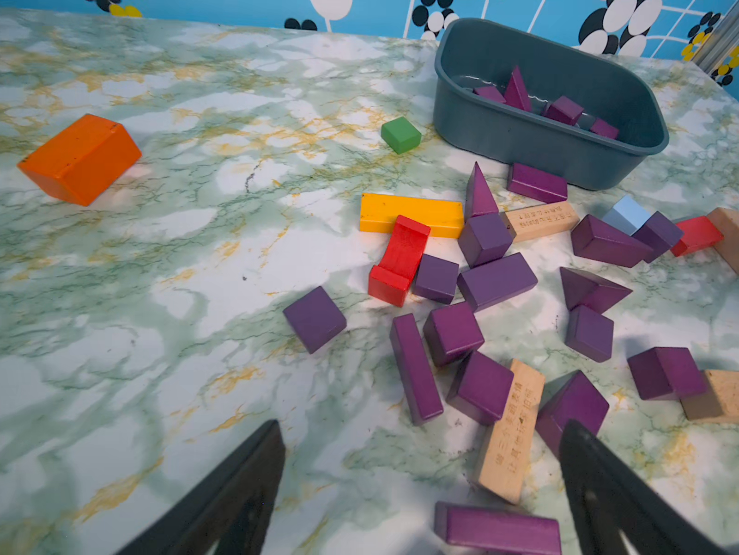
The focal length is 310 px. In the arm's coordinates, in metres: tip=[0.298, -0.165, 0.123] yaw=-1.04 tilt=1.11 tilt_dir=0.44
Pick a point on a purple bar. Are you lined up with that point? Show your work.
Purple bar: at (499, 528)
Going straight down, the gripper lands at: (379, 468)
Gap right in the picture ≈ 0.059 m
Gap up in the picture ≈ -0.025 m
Picture right, in the arm's axes = (cos(yaw), sin(yaw)) = (cos(-1.04), sin(-1.04)) = (0.506, -0.862)
Picture up, in the arm's axes = (-sin(yaw), cos(yaw)) = (0.862, 0.506)
Move = gap right × picture right + gap up × picture up = 0.059 × (0.506, -0.862) + (-0.025) × (0.862, 0.506) = (0.008, -0.064) m
Goal = tip + move = (0.298, -0.165) + (0.008, -0.064) = (0.306, -0.229) m
Length of the move = √(0.008² + (-0.064)²) = 0.064 m
Lined up (within 0.02 m)? 0.064 ≥ 0.02, so no
